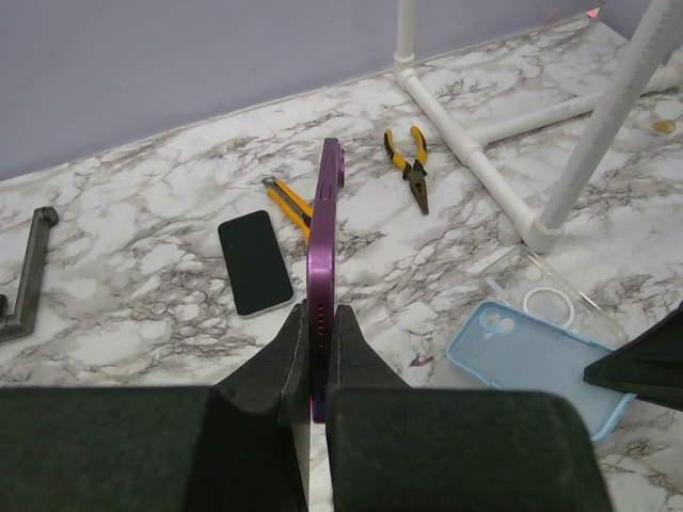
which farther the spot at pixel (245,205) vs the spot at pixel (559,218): The spot at pixel (245,205).
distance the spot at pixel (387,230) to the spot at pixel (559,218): 19.8 cm.
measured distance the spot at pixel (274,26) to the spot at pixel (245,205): 28.1 cm.
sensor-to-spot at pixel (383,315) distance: 47.1 cm.
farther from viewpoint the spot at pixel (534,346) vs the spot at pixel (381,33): The spot at pixel (381,33).
